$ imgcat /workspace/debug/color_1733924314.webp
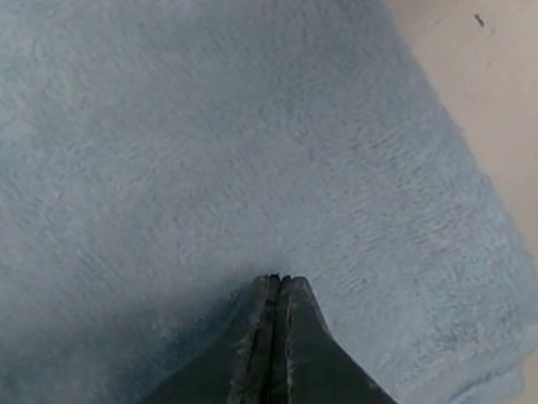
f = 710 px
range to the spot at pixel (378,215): 0.169 meters
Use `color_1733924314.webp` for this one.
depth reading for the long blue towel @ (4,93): 0.132 meters
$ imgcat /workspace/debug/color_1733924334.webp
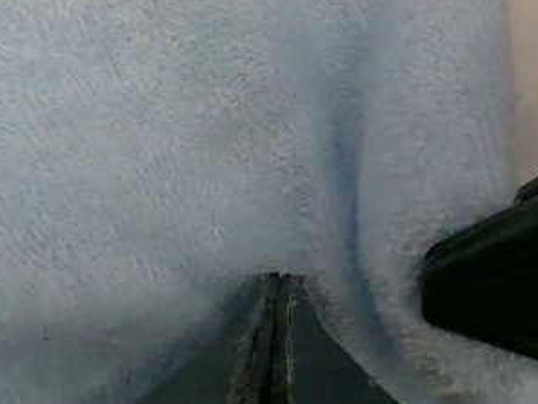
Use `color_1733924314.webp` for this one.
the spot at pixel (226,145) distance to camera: 0.152 meters
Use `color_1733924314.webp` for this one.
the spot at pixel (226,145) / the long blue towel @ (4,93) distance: 0.045 meters
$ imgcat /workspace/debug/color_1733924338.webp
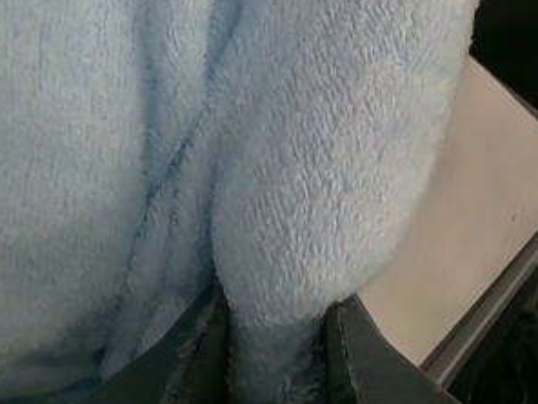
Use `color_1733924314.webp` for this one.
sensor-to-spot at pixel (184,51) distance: 0.148 meters
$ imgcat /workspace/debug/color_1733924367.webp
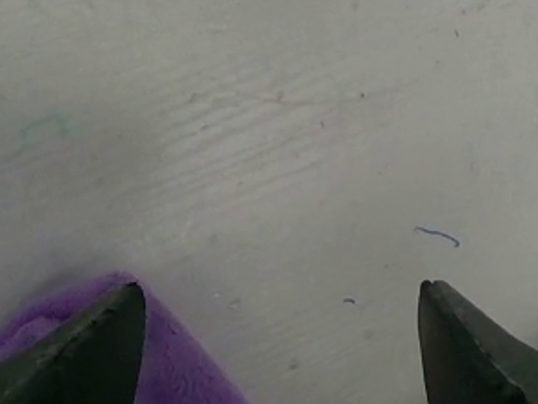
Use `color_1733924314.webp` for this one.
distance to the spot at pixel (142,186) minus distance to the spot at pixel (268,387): 0.051 meters
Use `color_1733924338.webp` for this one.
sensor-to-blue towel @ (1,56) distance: 0.107 meters
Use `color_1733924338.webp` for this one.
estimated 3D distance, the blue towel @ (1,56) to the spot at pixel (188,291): 0.057 meters
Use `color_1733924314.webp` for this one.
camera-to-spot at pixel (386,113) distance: 0.172 meters
